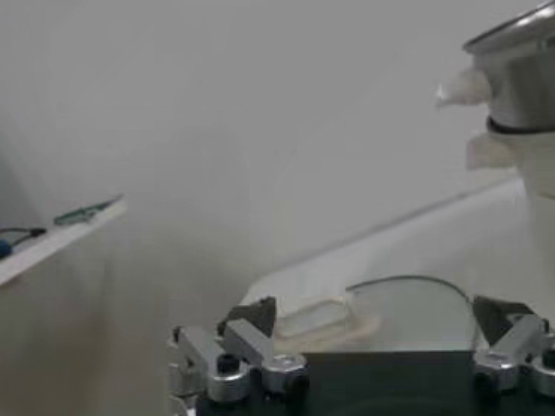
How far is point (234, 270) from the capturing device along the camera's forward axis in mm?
858

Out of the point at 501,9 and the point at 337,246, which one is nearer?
the point at 501,9

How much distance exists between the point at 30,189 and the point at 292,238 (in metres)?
0.46

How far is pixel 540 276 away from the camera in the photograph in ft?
1.41

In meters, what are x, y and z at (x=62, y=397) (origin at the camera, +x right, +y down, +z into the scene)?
(-0.413, 0.367, 1.033)

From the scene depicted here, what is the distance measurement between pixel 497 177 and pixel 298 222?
0.32m

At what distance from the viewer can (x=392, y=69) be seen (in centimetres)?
69.3

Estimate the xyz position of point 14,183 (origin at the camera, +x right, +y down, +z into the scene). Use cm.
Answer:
(-44.4, -4.3, 90.7)

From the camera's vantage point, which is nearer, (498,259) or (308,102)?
(498,259)

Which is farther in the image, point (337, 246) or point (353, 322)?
point (337, 246)

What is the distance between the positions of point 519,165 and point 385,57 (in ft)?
1.20

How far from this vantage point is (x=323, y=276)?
0.70 meters

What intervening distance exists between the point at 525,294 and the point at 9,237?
808mm

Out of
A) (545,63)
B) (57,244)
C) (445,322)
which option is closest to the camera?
(545,63)

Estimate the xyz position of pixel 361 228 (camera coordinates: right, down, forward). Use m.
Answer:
(0.135, 0.032, 0.780)

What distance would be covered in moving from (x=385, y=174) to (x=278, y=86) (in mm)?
209

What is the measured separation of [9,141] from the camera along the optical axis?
34.78 inches

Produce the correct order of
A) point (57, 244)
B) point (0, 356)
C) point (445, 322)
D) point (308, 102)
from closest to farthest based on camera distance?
point (445, 322) < point (57, 244) < point (308, 102) < point (0, 356)

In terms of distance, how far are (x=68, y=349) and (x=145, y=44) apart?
23.23 inches

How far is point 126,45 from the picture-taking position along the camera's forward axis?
78.2 cm

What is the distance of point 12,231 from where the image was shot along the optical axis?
0.91m

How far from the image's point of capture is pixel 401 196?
74.8 cm

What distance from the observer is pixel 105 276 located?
0.92 m
